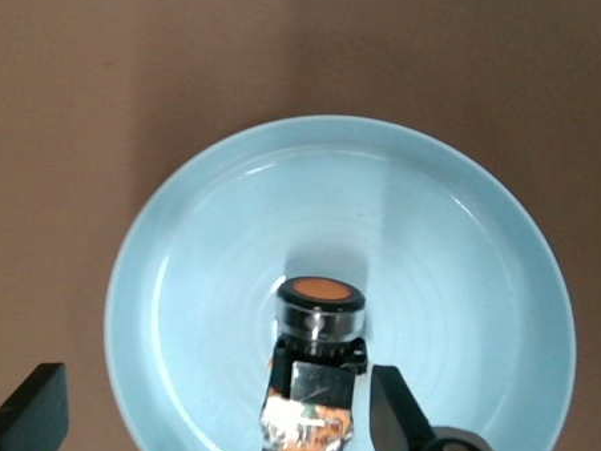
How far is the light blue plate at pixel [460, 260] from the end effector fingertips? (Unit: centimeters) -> I'd put it at 11 cm.
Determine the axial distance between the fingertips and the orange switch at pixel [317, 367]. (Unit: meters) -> 0.03 m along the approach axis.
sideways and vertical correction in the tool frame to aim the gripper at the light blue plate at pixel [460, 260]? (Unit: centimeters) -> It's 9 cm right and 3 cm up.
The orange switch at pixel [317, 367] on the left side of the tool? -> no
